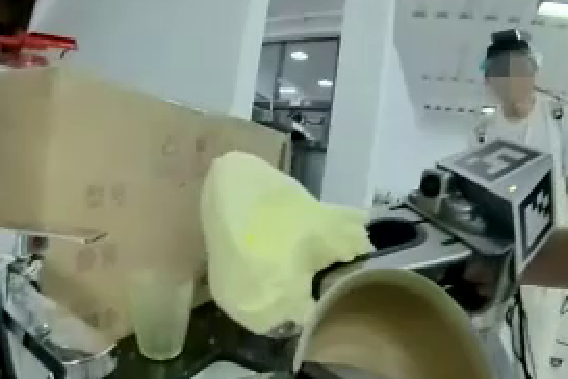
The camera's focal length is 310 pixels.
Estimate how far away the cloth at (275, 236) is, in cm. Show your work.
Physical size: about 7.1 cm
Edge pixels: (233, 320), (300, 188)
Size in pixels = sqrt((300 - 233)^2 + (320 - 188)^2) = 148 px
Depth = focal length * physical size / size in pixels = 310 * 7.1 / 148 = 14.9 cm
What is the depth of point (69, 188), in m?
0.287
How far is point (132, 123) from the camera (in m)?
0.341
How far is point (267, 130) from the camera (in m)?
0.638
